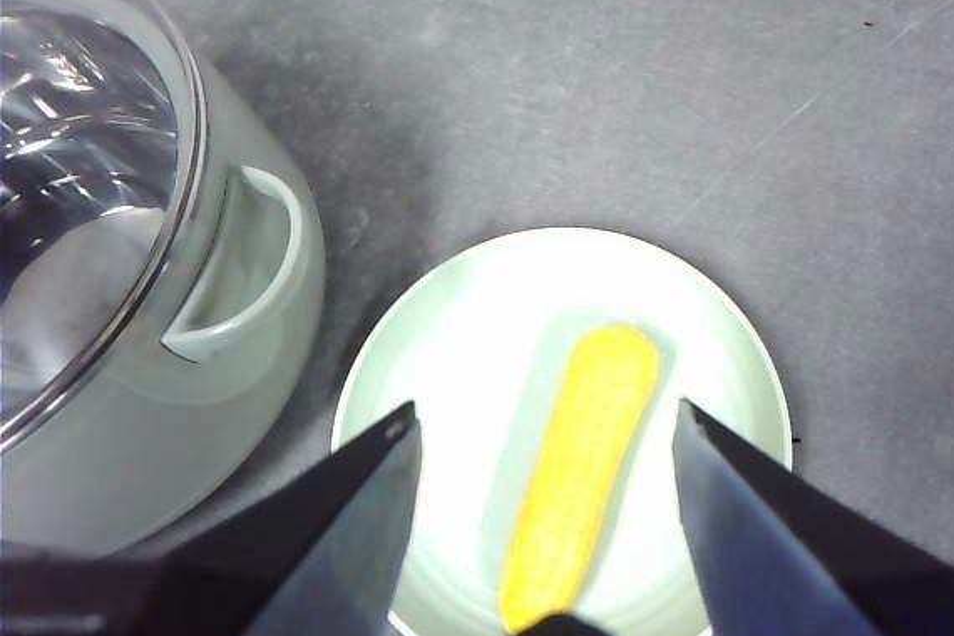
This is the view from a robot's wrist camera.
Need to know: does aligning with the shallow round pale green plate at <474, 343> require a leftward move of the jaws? yes
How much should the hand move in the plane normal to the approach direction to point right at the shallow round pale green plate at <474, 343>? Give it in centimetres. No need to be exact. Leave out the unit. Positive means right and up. -4, -9
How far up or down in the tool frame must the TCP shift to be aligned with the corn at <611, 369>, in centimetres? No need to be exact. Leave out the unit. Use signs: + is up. -8
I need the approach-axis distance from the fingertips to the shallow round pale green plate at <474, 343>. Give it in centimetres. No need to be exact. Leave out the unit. 22
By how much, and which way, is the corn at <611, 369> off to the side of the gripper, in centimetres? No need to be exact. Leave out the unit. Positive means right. +3
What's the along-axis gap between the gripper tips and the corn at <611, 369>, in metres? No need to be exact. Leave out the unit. 0.17
